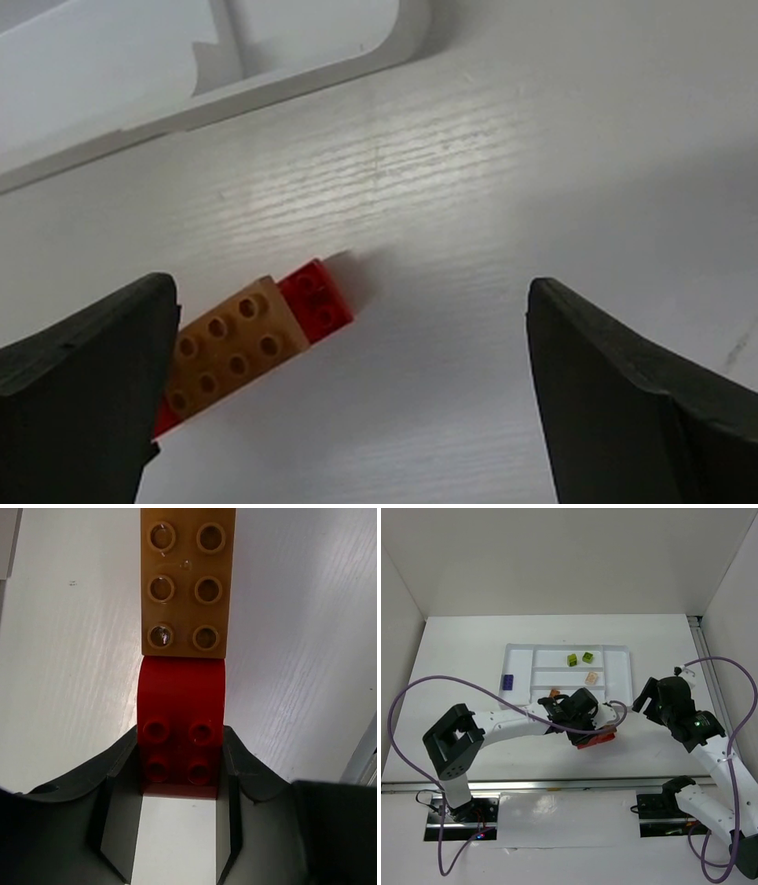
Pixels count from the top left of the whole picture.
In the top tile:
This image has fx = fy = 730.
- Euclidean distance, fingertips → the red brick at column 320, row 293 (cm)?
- Looks like 15.6 centimetres.
